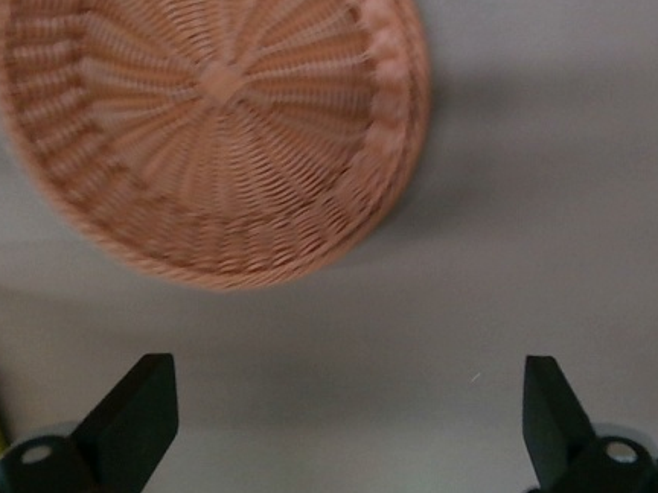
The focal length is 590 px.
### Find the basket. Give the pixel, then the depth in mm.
(212, 63), 426 mm

